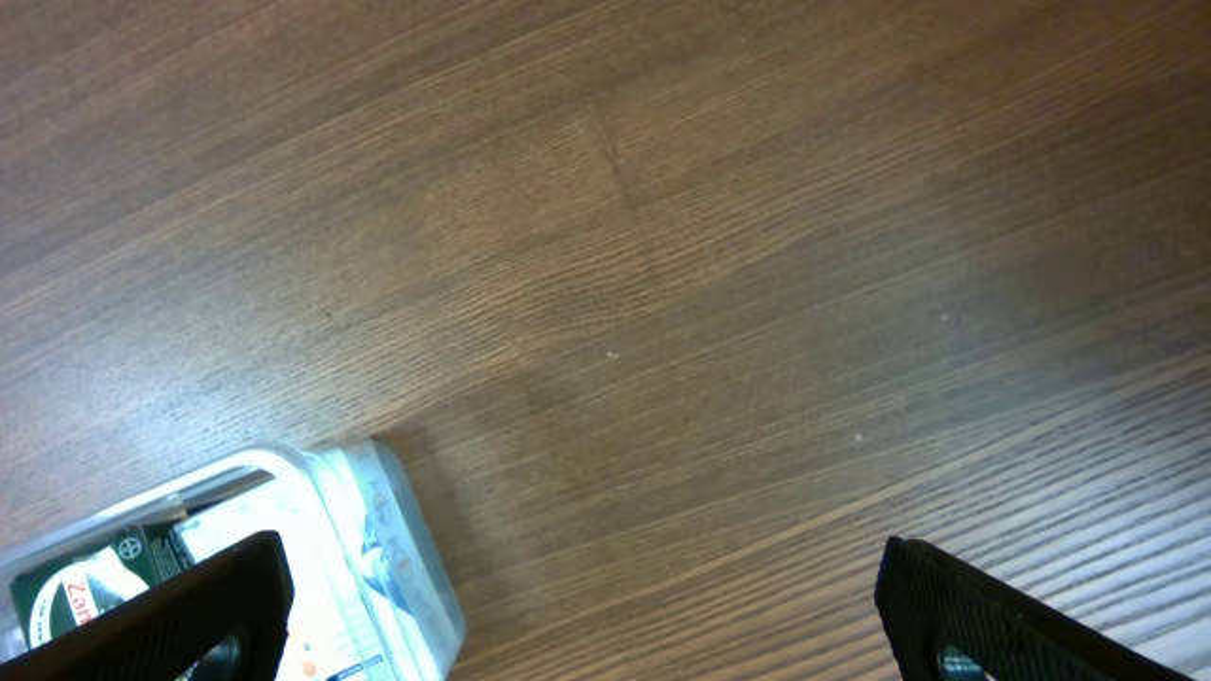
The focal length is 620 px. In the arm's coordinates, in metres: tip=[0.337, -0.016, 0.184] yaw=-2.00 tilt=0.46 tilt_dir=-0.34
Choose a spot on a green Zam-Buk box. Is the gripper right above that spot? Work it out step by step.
Green Zam-Buk box: at (89, 579)
Going straight down, the gripper lands at: (619, 425)
Gap right in the picture ≈ -0.209 m
Gap up in the picture ≈ -0.058 m
Picture right, in the arm's axes = (cos(yaw), sin(yaw)) = (cos(-2.00), sin(-2.00)) = (-0.416, -0.909)
Picture up, in the arm's axes = (-sin(yaw), cos(yaw)) = (0.909, -0.416)
Move = gap right × picture right + gap up × picture up = -0.209 × (-0.416, -0.909) + (-0.058) × (0.909, -0.416) = (0.034, 0.214) m
New position = tip + move = (0.337, -0.016) + (0.034, 0.214) = (0.371, 0.198) m
Length of the move = √(0.034² + 0.214²) = 0.217 m
Lined up (within 0.02 m)? 0.217 ≥ 0.02, so no
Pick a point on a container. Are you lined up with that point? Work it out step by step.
Container: at (375, 625)
Going straight down, the gripper lands at: (619, 425)
Gap right in the picture ≈ -0.098 m
Gap up in the picture ≈ -0.079 m
Picture right, in the arm's axes = (cos(yaw), sin(yaw)) = (cos(-2.00), sin(-2.00)) = (-0.416, -0.909)
Picture up, in the arm's axes = (-sin(yaw), cos(yaw)) = (0.909, -0.416)
Move = gap right × picture right + gap up × picture up = -0.098 × (-0.416, -0.909) + (-0.079) × (0.909, -0.416) = (-0.031, 0.122) m
New position = tip + move = (0.337, -0.016) + (-0.031, 0.122) = (0.306, 0.106) m
Length of the move = √((-0.031)² + 0.122²) = 0.126 m
Lined up (within 0.02 m)? 0.126 ≥ 0.02, so no
